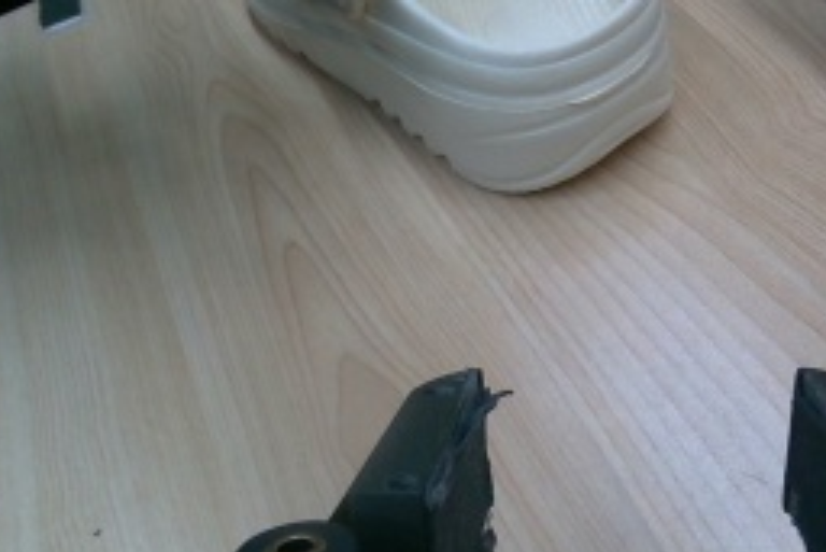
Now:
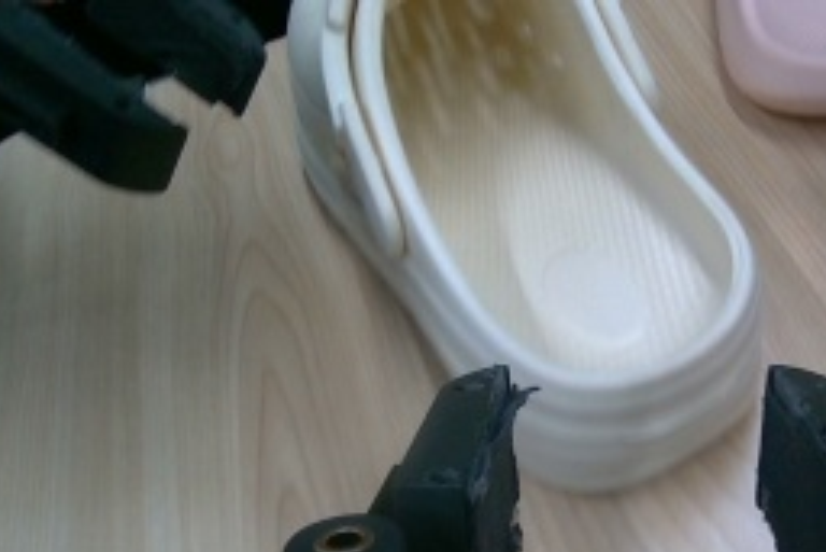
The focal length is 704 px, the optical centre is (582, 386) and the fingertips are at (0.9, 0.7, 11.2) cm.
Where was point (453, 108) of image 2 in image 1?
out of view
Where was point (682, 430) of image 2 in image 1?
[616, 101]
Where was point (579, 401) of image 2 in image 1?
[513, 66]
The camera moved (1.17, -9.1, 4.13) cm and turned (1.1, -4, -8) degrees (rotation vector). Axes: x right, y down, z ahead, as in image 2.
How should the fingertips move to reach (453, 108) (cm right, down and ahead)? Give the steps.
Same point in image 1: out of view, so can't triangulate
Depth ~ 23.1 cm
Right of the camera = (x - centre x) * depth / focal length = (453 - 582) * 23.1 / 704 = -4.2 cm
Down from the camera = (y - centre y) * depth / focal length = (108 - 386) * 23.1 / 704 = -9.1 cm
From the fingertips = (right, down, depth) - fingertips = (-4.2, -9.1, 23.1) - (0.9, 0.7, 11.2) = (-5.1, -9.8, 11.9) cm
Between the fingers? no
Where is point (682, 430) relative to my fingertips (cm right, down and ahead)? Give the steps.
Same point in image 1: (616, 101)
Lens distortion: small
Without the rotation = (616, 101) rotated by (-1.1, 4, 8) degrees = (703, 125)
Disparity in y = 125 - 430 = -305 px
Pixels from centre = 125 - 386 = -261 px
Depth = (focal length * move down - pixels from centre * move ahead) / disparity = (704 * (-9.1) - (-261) * 4.13) / (-305) = (-6406.4 - (-1077.93)) / (-305) = -5328.47 / (-305) = 17.5 cm
Right of the camera = (x - centre x) * depth / focal length = (682 - 582) * 17.5 / 704 = 2.5 cm
Down from the camera = (y - centre y) * depth / focal length = (430 - 386) * 17.5 / 704 = 1.1 cm
From the fingertips = (right, down, depth) - fingertips = (2.5, 1.1, 17.5) - (0.9, 0.7, 11.2) = (1.6, 0.4, 6.3) cm
Between the fingers? no
